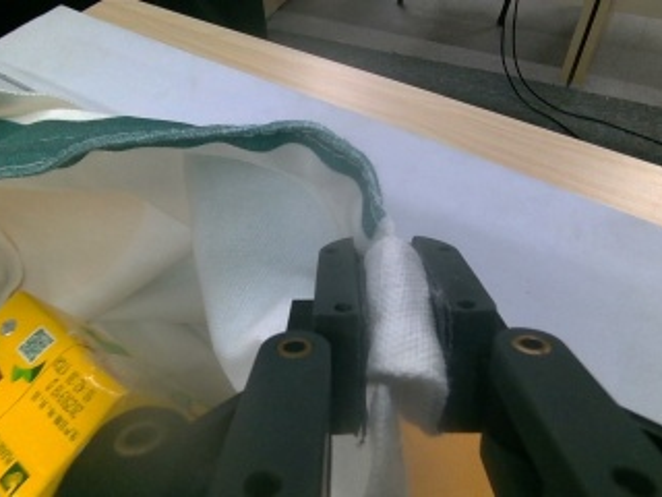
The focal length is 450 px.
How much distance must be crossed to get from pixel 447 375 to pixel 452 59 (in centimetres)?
167.1

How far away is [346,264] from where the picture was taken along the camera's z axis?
99 millimetres

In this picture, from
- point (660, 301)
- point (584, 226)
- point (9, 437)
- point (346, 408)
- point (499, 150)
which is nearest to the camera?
point (346, 408)

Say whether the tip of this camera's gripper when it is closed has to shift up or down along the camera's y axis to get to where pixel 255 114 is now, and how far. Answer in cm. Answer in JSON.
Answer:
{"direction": "up", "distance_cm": 12.0}

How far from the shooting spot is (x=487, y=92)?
4.689 ft

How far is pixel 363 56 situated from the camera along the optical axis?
1626 mm

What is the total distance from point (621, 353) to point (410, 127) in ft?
0.761

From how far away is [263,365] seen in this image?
2.66 inches

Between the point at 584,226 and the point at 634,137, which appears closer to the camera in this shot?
the point at 584,226

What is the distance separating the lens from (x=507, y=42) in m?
1.545

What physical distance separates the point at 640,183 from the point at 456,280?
1.008 feet

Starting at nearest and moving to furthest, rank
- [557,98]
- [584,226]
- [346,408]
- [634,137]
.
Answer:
[346,408] < [584,226] < [634,137] < [557,98]

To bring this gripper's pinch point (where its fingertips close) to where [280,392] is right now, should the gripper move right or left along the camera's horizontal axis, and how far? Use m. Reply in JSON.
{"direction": "left", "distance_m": 0.019}

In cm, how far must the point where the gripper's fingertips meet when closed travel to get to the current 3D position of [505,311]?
16.7

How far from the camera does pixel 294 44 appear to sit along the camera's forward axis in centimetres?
172.3

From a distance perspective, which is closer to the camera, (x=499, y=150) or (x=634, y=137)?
(x=499, y=150)

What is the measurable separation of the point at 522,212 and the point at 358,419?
0.820 feet

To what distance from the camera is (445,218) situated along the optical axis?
0.294 metres

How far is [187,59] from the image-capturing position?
0.452 m

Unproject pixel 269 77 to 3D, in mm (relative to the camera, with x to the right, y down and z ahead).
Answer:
(-59, -168, 443)

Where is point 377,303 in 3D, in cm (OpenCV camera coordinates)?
(0.9, 1.1, 9.0)

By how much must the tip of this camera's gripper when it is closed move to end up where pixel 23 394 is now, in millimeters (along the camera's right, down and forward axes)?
(-104, 37, 25)

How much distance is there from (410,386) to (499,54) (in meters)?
1.698

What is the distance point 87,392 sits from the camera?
0.133 meters

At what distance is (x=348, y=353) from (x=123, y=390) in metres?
0.087

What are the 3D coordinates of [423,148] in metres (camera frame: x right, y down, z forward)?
(0.070, -0.076, 0.338)

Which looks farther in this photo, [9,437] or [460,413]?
[9,437]
